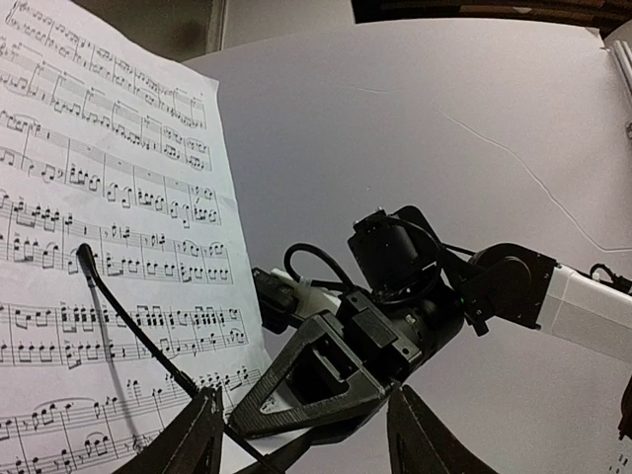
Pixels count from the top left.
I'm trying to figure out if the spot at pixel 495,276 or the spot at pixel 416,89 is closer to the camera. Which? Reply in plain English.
The spot at pixel 495,276 is nearer the lens.
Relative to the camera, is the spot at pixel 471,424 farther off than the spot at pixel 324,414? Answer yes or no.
yes
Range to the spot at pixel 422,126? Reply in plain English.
Close to 452 mm.
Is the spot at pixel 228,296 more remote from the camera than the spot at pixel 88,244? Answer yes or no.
yes
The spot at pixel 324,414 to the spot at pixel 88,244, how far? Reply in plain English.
About 138 mm apart.
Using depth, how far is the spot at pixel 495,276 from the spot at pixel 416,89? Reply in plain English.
Somewhere around 347 mm.
